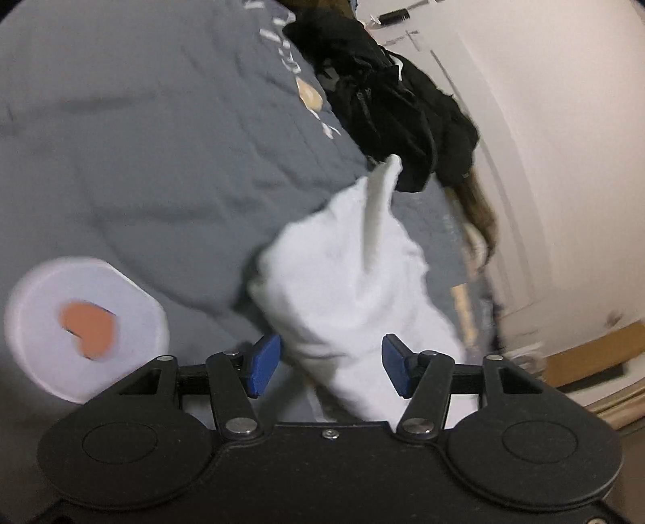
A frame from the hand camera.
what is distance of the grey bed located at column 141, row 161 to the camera around 14 cm
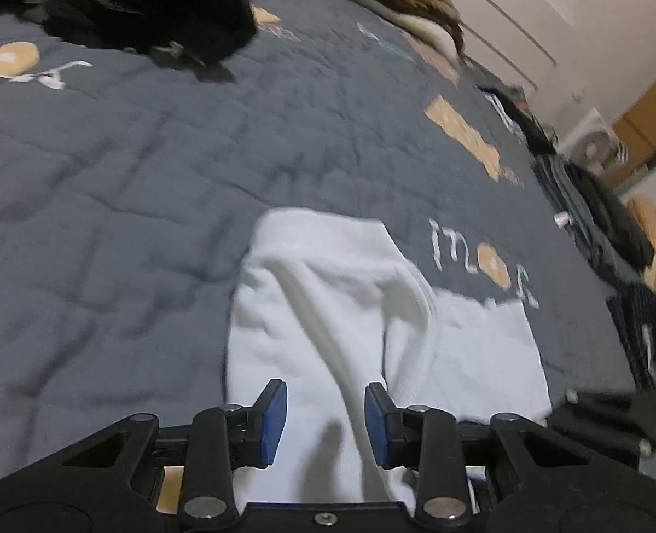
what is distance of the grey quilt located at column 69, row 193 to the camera around 21 cm
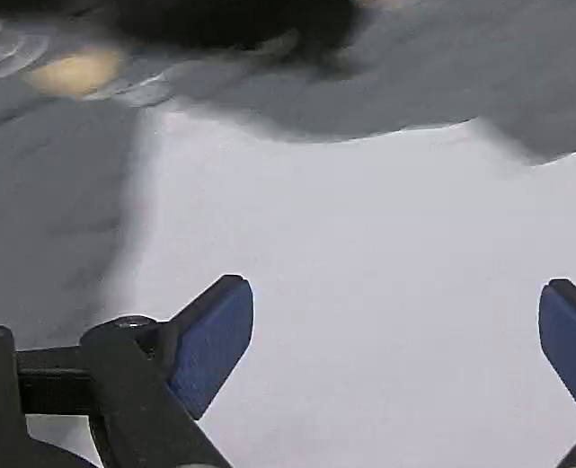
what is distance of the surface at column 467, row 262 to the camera around 34 cm
